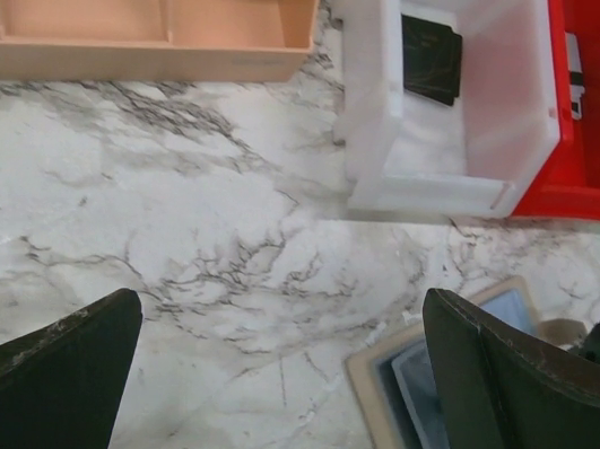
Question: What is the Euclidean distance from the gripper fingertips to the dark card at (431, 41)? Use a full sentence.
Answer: Distance from the claw tips to the dark card at (431, 41) is estimated at 11.4 inches.

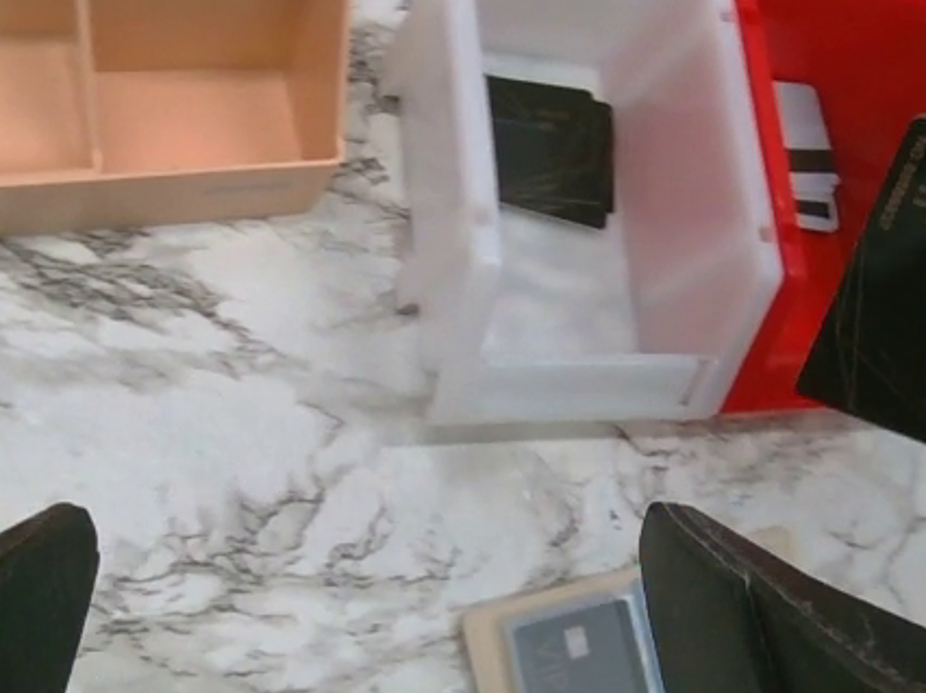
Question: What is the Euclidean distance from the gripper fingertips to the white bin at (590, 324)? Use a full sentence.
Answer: Distance from the claw tips to the white bin at (590, 324) is estimated at 10.3 inches.

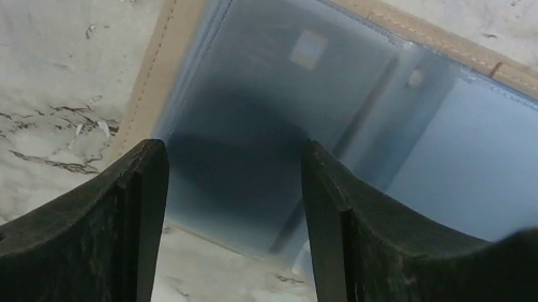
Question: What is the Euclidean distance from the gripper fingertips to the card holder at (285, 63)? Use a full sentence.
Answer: Distance from the claw tips to the card holder at (285, 63) is estimated at 1.3 inches.

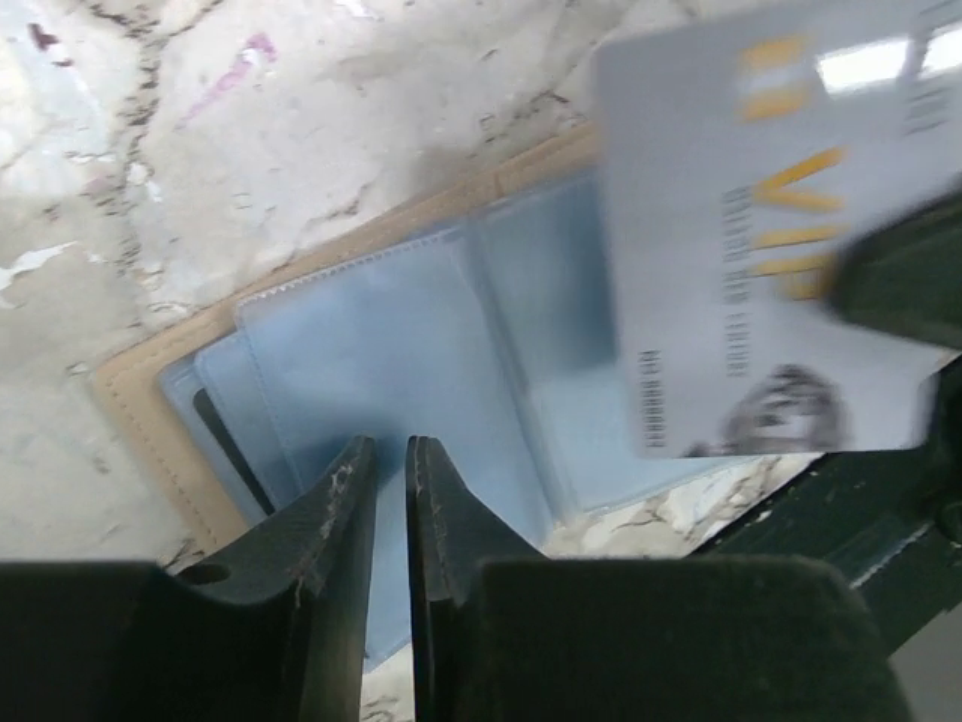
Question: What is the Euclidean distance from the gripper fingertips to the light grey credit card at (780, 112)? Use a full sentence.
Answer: Distance from the claw tips to the light grey credit card at (780, 112) is estimated at 3.9 inches.

